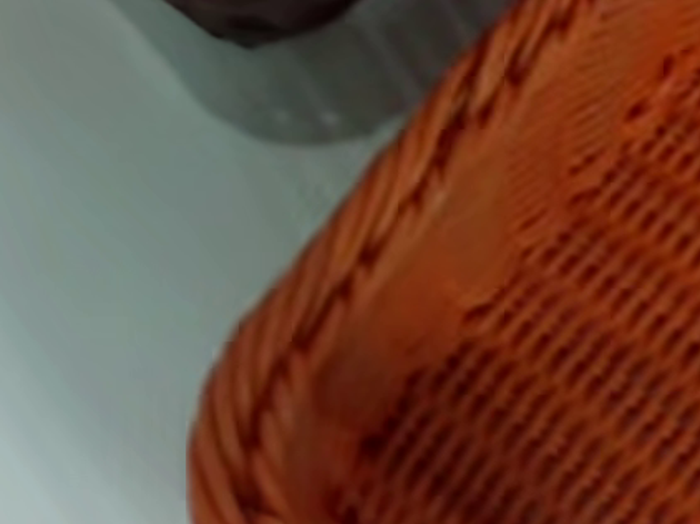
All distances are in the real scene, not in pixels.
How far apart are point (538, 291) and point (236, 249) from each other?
77mm

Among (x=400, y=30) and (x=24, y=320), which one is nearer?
(x=24, y=320)

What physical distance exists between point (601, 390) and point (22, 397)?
0.459ft

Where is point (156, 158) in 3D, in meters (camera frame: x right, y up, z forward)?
(-0.049, 0.026, 0.250)

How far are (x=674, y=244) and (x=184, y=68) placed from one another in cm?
13.5

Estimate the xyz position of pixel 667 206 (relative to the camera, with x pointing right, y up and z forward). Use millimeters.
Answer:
(83, 15, 270)

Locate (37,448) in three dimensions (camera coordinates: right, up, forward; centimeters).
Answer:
(-7.1, -4.2, 22.5)

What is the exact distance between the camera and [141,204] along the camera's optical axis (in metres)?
0.246

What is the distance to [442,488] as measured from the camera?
0.239m

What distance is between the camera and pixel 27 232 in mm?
236

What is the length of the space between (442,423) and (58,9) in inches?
5.54

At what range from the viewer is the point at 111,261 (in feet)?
0.789

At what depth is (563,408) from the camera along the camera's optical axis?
0.824 feet

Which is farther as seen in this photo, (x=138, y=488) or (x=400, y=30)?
(x=400, y=30)

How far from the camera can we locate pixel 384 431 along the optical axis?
239 millimetres

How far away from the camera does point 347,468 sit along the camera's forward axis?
0.232m

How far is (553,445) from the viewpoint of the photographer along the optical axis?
0.814ft

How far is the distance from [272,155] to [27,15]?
7.0 cm

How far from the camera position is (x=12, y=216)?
9.30 inches

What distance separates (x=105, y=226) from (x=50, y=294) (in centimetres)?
2.1
